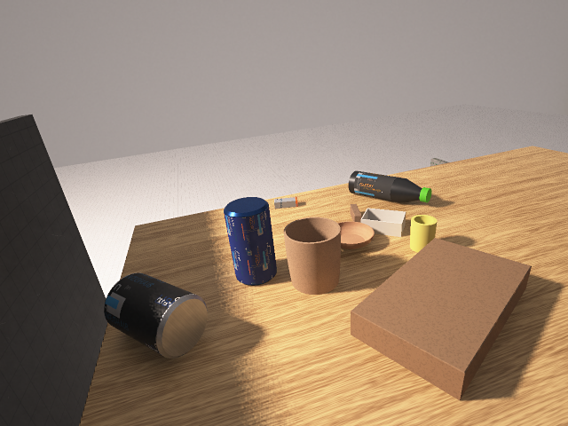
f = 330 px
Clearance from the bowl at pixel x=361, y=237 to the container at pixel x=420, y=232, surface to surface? 2.3in
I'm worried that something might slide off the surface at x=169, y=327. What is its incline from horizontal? 89 degrees
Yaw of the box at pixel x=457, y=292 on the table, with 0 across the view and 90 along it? 43 degrees
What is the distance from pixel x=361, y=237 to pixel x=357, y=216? 2.2in
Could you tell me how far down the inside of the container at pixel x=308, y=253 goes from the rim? 3.1in
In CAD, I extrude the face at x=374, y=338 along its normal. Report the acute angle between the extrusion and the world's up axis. 90 degrees
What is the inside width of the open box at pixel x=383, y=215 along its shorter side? 1.9in
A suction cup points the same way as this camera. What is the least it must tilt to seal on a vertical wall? 24 degrees
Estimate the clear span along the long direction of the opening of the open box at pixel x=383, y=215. 2.7in
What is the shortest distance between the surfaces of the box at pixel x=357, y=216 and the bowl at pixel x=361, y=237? 1.0in
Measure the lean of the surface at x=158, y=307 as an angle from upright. 66 degrees
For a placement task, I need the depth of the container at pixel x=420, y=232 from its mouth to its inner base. 1.7in
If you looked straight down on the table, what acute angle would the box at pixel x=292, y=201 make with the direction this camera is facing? 88 degrees
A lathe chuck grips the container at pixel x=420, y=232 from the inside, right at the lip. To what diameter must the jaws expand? 1.2in
